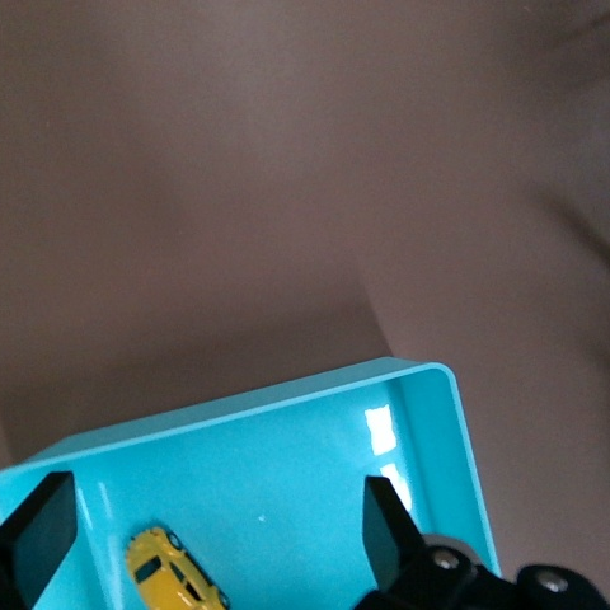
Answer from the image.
Prompt: lateral delta fingertips to the yellow beetle car
I need it in meters.
Response: Left by 0.056 metres.

Prompt: Along the viewing direction, how far away is the turquoise bin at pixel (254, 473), in meters?
Response: About 0.426 metres.

Prompt: How far should you strafe to line up with the turquoise bin, in meters?
Response: Right by 0.012 metres.

Prompt: End effector frame, image vertical: up or down toward the yellow beetle car?
Response: Down.

Prompt: Along the tool's pointing axis, how far past the tip is the yellow beetle car, in meters?
Response: About 0.208 metres.

